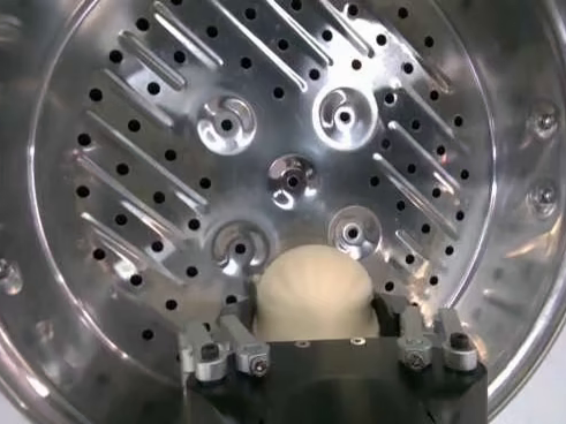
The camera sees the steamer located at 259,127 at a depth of 9 in.
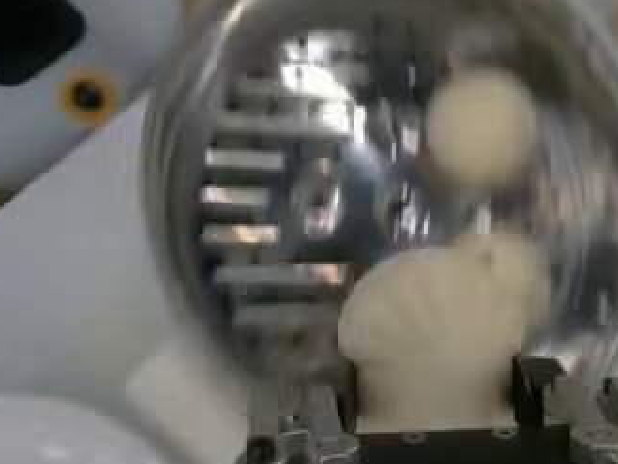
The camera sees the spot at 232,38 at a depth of 13 in.
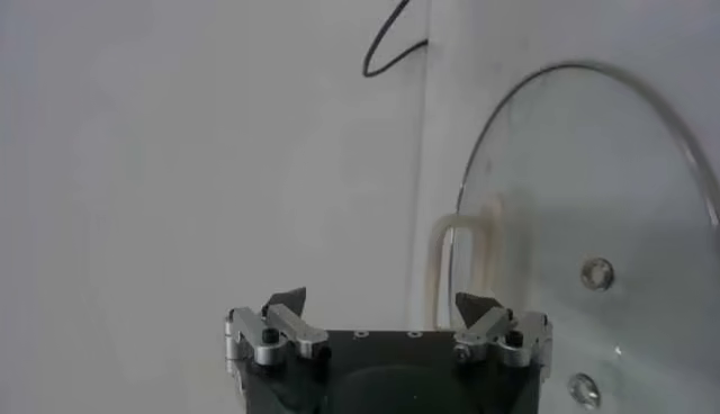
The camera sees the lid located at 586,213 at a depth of 8 in.
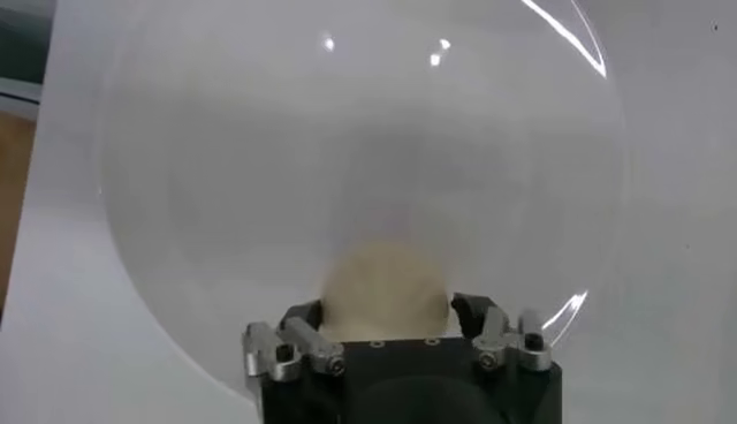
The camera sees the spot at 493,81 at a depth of 10 in.
